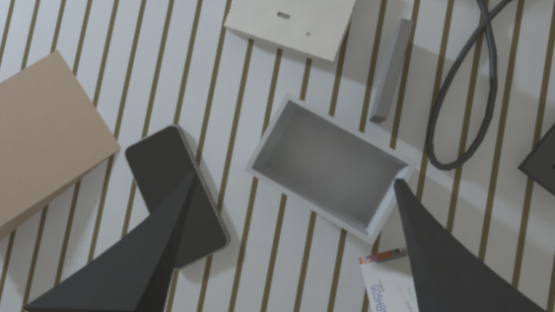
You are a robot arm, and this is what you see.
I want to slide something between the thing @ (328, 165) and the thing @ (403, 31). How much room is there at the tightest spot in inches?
0.8

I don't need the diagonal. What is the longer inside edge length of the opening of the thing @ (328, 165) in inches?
4.5

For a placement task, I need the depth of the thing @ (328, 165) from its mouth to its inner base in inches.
2.3

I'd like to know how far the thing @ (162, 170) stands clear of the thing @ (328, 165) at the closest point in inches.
2.3

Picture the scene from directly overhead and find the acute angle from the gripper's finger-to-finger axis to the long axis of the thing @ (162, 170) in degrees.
62

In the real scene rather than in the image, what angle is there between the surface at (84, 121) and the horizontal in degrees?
12

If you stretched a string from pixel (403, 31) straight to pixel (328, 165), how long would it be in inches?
5.7

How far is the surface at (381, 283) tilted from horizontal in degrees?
73

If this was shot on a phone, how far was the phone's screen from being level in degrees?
9

